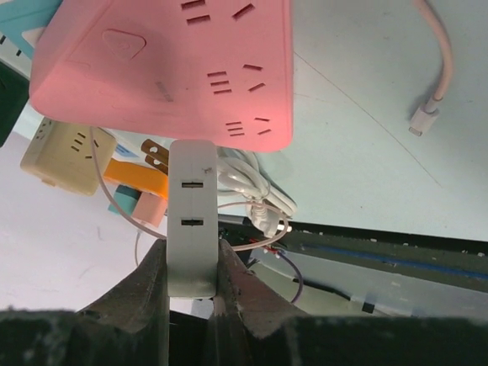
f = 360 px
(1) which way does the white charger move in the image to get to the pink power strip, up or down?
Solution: Up
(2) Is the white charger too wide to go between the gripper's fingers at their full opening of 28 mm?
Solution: No
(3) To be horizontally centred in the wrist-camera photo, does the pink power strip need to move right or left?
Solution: Right
